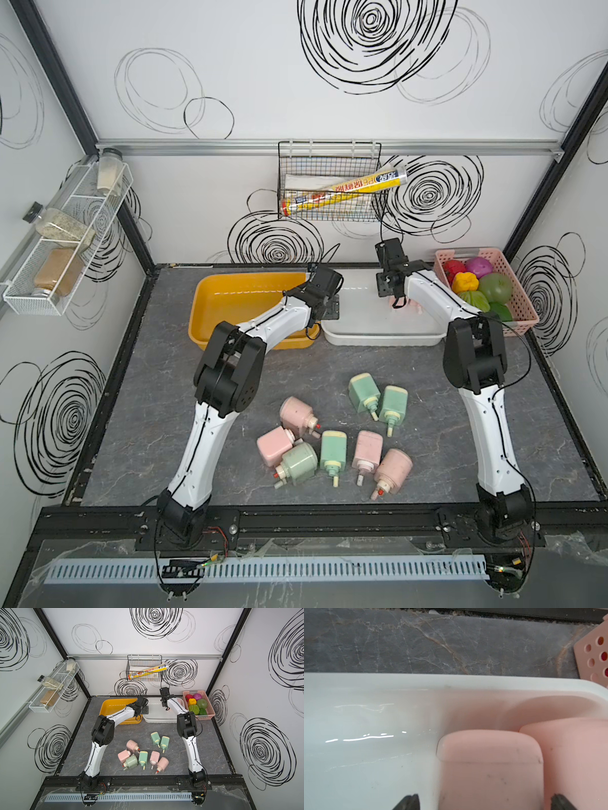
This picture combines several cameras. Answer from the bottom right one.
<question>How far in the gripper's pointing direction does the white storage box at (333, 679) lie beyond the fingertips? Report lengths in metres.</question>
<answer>It's 0.019 metres.</answer>
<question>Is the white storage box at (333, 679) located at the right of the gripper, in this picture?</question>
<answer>No</answer>
